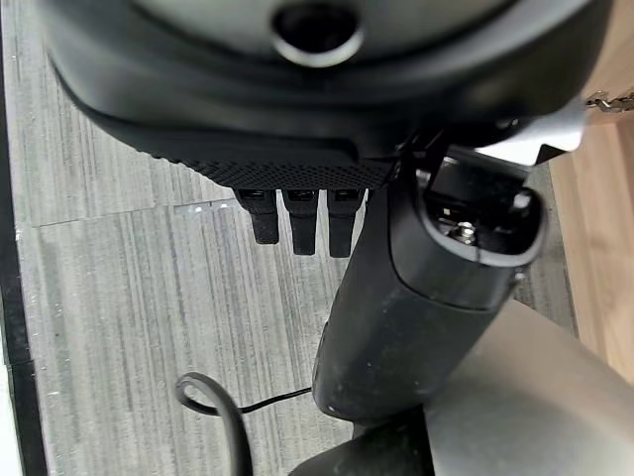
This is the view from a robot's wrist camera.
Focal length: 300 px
the surface at 20,85 depth value: 69.5 centimeters
the surface at 30,170 depth value: 67.4 centimeters
the surface at 325,282 depth value: 66.6 centimeters
the surface at 369,430 depth value: 11.3 centimeters
the surface at 570,194 depth value: 61.5 centimeters
the surface at 375,349 depth value: 9.2 centimeters
estimated 3D distance, the surface at 570,194 to the surface at 20,85: 127.0 centimeters
